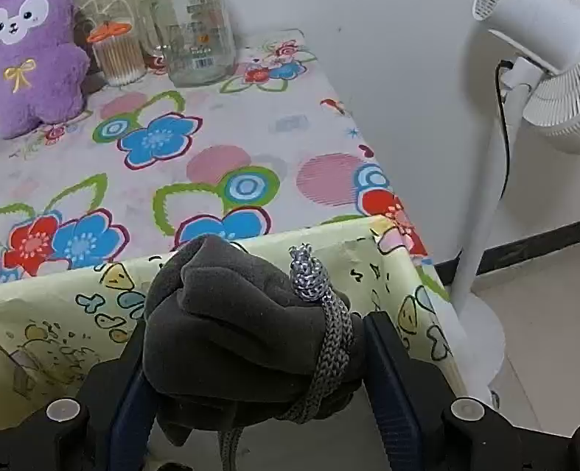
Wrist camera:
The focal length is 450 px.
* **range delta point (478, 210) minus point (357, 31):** 14.0 centimeters
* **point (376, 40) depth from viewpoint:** 62.4 centimeters
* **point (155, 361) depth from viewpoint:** 9.2 centimeters
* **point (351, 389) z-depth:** 11.0 centimeters
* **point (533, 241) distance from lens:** 107.9 centimeters
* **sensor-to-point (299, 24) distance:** 59.0 centimeters
